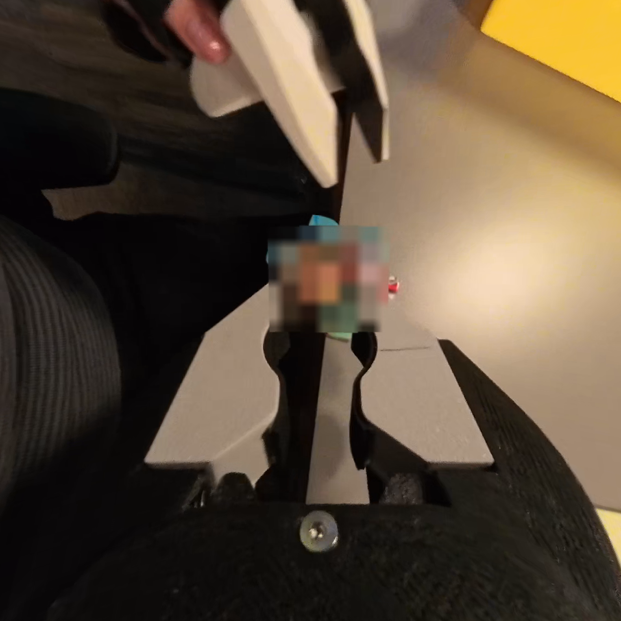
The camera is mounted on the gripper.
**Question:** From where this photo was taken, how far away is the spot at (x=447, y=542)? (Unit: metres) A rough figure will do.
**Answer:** 0.05m

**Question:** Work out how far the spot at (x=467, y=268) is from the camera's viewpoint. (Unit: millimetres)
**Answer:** 178mm

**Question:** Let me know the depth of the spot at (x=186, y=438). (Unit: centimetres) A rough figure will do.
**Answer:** 7cm

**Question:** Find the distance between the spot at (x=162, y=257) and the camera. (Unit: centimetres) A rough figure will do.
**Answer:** 25cm

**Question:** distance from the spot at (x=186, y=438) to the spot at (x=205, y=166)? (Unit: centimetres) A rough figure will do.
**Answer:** 98cm

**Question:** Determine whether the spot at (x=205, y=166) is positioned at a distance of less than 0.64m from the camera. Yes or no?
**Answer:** no

